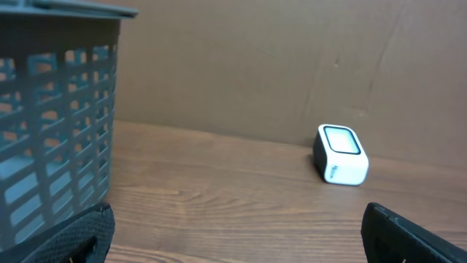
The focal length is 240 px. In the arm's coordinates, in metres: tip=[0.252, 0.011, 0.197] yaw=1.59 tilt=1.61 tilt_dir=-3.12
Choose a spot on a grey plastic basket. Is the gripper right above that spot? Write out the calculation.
Grey plastic basket: pixel (59, 33)
Spot straight below the gripper: below the picture
Error right in the picture ≈ -0.144 m
Error up in the picture ≈ 0.125 m
Picture right, in the arm's axes = (cos(yaw), sin(yaw)) = (cos(1.59), sin(1.59)) = (-0.019, 1.000)
Picture up, in the arm's axes = (-sin(yaw), cos(yaw)) = (-1.000, -0.019)
Move = error right × picture right + error up × picture up = -0.144 × (-0.019, 1.000) + 0.125 × (-1.000, -0.019) = (-0.122, -0.146) m
New position = tip + move = (0.252, 0.011) + (-0.122, -0.146) = (0.130, -0.135) m
Distance to move = √((-0.122)² + (-0.146)²) = 0.190 m
Lined up (within 0.02 m)? 0.190 ≥ 0.02, so no
